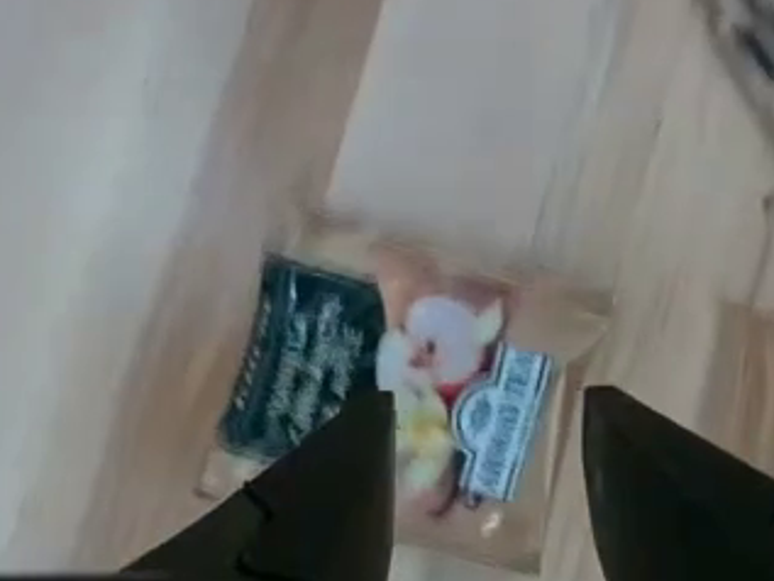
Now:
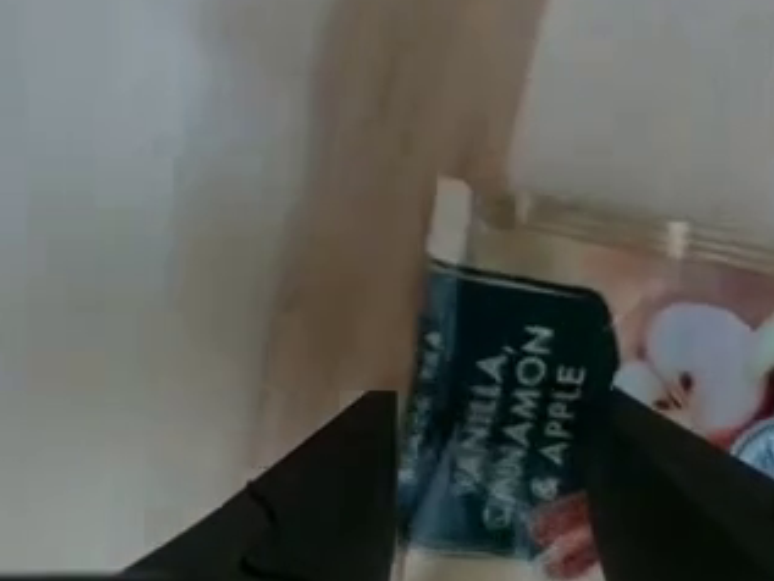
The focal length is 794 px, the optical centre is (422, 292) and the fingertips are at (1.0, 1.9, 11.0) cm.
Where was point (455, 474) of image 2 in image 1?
[273, 401]
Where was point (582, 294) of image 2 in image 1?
[364, 284]
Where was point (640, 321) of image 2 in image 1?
[402, 304]
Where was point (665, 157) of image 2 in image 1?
[426, 200]
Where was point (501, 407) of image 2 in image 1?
[304, 355]
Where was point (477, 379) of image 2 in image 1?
[291, 335]
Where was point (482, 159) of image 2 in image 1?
[309, 188]
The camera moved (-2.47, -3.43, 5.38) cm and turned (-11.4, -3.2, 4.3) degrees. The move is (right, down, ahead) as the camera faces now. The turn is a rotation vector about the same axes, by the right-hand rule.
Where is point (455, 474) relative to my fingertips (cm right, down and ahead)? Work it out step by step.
Match in image 1: (273, 401)
Lens distortion: small
Without the rotation = (273, 401) rotated by (11.4, 3.2, -4.3) degrees = (322, 251)
Shift in y = 251 - 474 = -223 px
Pixels from centre = 251 - 292 = -41 px
Depth = (focal length * move down - pixels from centre * move ahead) / shift = (794 * (-3.43) - (-41) * 5.38) / (-223) = (-2723.42 - (-220.58)) / (-223) = -2502.84 / (-223) = 11.2 cm
Right of the camera = (x - centre x) * depth / focal length = (455 - 422) * 11.2 / 794 = 0.5 cm
Down from the camera = (y - centre y) * depth / focal length = (474 - 292) * 11.2 / 794 = 2.6 cm
From the fingertips = (right, down, depth) - fingertips = (0.5, 2.6, 11.2) - (1.0, 1.9, 11.0) = (-0.5, 0.7, 0.2) cm
Between the fingers? yes
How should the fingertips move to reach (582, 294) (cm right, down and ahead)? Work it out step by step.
Match in image 1: (364, 284)
Lens distortion: small
Without the rotation = (364, 284) rotated by (11.4, 3.2, -4.3) degrees = (401, 127)
Shift in x = 401 - 582 = -181 px
Pixels from centre = 401 - 422 = -21 px
Depth = (focal length * move right - pixels from centre * move ahead) / shift = (794 * (-2.47) - (-21) * 5.38) / (-181) = (-1961.18 - (-112.98)) / (-181) = -1848.2 / (-181) = 10.2 cm
Right of the camera = (x - centre x) * depth / focal length = (582 - 422) * 10.2 / 794 = 2.1 cm
Down from the camera = (y - centre y) * depth / focal length = (294 - 292) * 10.2 / 794 = 0.0 cm
From the fingertips = (right, down, depth) - fingertips = (2.1, 0.0, 10.2) - (1.0, 1.9, 11.0) = (1.1, -1.9, -0.8) cm
Between the fingers? no
